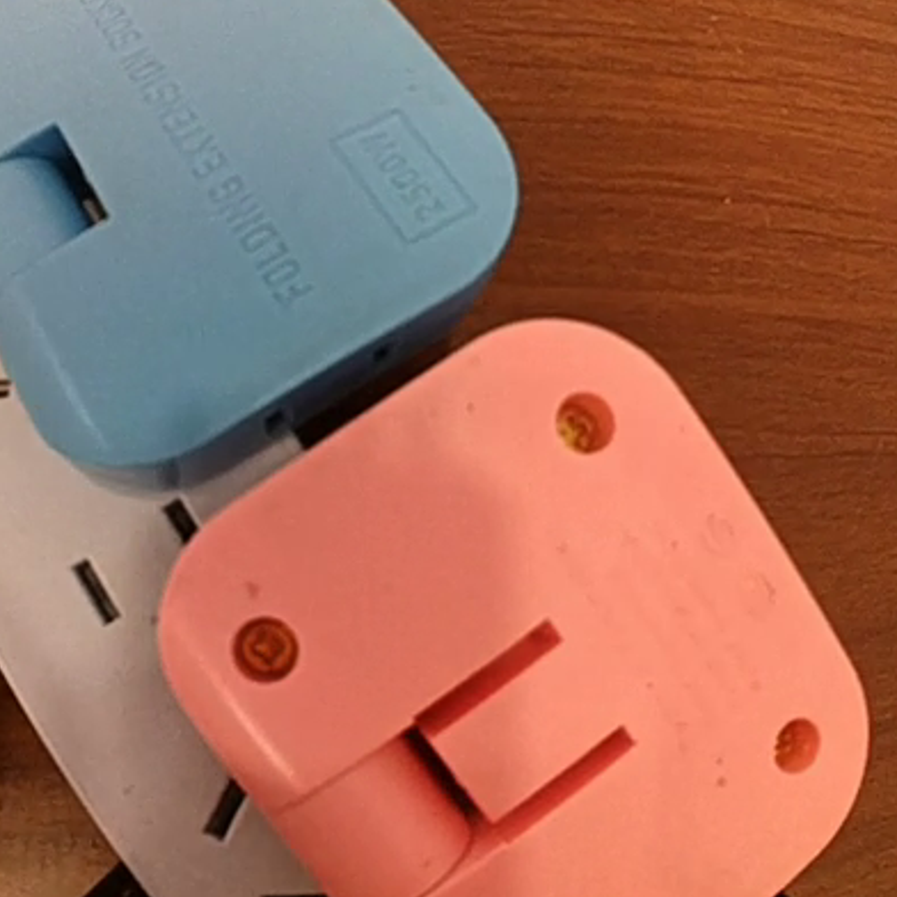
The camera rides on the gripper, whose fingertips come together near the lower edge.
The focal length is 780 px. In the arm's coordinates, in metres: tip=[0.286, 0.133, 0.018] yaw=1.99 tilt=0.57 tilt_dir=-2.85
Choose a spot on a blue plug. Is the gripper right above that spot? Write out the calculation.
Blue plug: pixel (207, 209)
Where the gripper would land: (424, 893)
Gap right in the picture ≈ -0.022 m
Gap up in the picture ≈ 0.076 m
Picture right, in the arm's axes = (cos(yaw), sin(yaw)) = (cos(1.99), sin(1.99)) = (-0.407, 0.913)
Picture up, in the arm's axes = (-sin(yaw), cos(yaw)) = (-0.913, -0.407)
Move = gap right · picture right + gap up · picture up = -0.022 · (-0.407, 0.913) + 0.076 · (-0.913, -0.407) = (-0.060, -0.051) m
Target = tip + move = (0.286, 0.133) + (-0.060, -0.051) = (0.226, 0.082) m
Distance to move = √((-0.060)² + (-0.051)²) = 0.079 m
Lined up (within 0.02 m)? 0.079 ≥ 0.02, so no
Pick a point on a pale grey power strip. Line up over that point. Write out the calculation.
Pale grey power strip: pixel (10, 504)
Where the gripper would land: (424, 893)
Gap right in the picture ≈ -0.048 m
Gap up in the picture ≈ 0.050 m
Picture right, in the arm's axes = (cos(yaw), sin(yaw)) = (cos(1.99), sin(1.99)) = (-0.407, 0.913)
Picture up, in the arm's axes = (-sin(yaw), cos(yaw)) = (-0.913, -0.407)
Move = gap right · picture right + gap up · picture up = -0.048 · (-0.407, 0.913) + 0.050 · (-0.913, -0.407) = (-0.026, -0.064) m
Target = tip + move = (0.286, 0.133) + (-0.026, -0.064) = (0.260, 0.069) m
Distance to move = √((-0.026)² + (-0.064)²) = 0.069 m
Already lined up (within 0.02 m)? 0.069 ≥ 0.02, so no
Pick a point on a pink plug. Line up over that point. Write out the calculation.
Pink plug: pixel (518, 689)
Where the gripper would land: (424, 893)
Gap right in the picture ≈ 0.007 m
Gap up in the picture ≈ 0.032 m
Picture right, in the arm's axes = (cos(yaw), sin(yaw)) = (cos(1.99), sin(1.99)) = (-0.407, 0.913)
Picture up, in the arm's axes = (-sin(yaw), cos(yaw)) = (-0.913, -0.407)
Move = gap right · picture right + gap up · picture up = 0.007 · (-0.407, 0.913) + 0.032 · (-0.913, -0.407) = (-0.032, -0.007) m
Target = tip + move = (0.286, 0.133) + (-0.032, -0.007) = (0.254, 0.126) m
Distance to move = √((-0.032)² + (-0.007)²) = 0.033 m
Already lined up (within 0.02 m)? 0.033 ≥ 0.02, so no
